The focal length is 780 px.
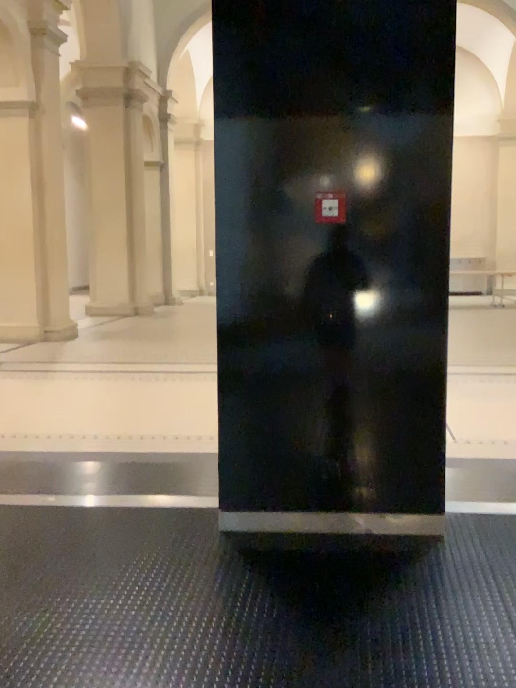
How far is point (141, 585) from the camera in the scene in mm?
3096

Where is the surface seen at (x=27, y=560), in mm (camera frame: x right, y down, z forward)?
(-961, 906, 3328)

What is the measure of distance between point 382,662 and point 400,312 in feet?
4.78

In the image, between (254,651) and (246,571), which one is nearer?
(254,651)

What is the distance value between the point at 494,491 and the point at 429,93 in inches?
82.0

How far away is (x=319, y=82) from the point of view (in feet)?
10.8

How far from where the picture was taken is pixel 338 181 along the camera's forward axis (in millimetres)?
3335

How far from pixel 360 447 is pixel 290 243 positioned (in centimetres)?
95

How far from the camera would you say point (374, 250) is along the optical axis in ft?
11.0

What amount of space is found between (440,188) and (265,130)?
2.60 feet

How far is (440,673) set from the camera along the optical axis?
8.08 feet

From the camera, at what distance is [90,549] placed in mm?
3424

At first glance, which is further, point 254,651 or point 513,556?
point 513,556

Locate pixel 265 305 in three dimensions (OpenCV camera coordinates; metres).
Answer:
(0.03, -0.17, 3.42)

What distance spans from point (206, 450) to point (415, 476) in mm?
1617

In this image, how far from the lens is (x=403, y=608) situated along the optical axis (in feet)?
9.48

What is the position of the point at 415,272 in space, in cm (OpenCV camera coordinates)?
(68, -31, 334)

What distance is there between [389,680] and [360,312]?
5.00ft

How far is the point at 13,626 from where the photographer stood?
2.82 meters

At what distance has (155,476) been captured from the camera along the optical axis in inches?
181
